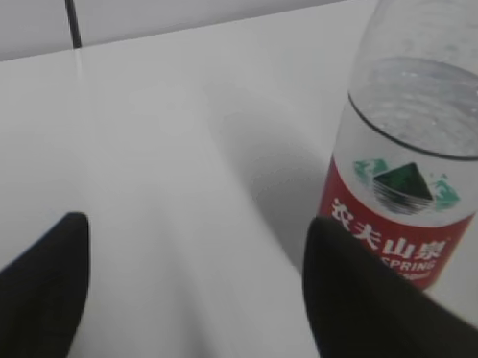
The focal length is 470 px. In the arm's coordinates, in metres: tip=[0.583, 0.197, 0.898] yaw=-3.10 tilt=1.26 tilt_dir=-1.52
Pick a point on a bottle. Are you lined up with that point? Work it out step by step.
Bottle: pixel (414, 186)
Going straight down, the gripper lands: below the picture
Offset right in the picture ~ 0.078 m
Offset up in the picture ~ 0.045 m
Picture right, in the arm's axes = (cos(yaw), sin(yaw)) = (cos(-3.10), sin(-3.10)) = (-0.999, -0.042)
Picture up, in the arm's axes = (-sin(yaw), cos(yaw)) = (0.042, -0.999)
Move = offset right * picture right + offset up * picture up = 0.078 * (-0.999, -0.042) + 0.045 * (0.042, -0.999) = (-0.076, -0.048) m
Target = tip + move = (0.583, 0.197) + (-0.076, -0.048) = (0.507, 0.149) m
Distance to move = sqrt((-0.076)**2 + (-0.048)**2) = 0.090 m
Lined up (within 0.02 m)? 0.090 >= 0.02, so no
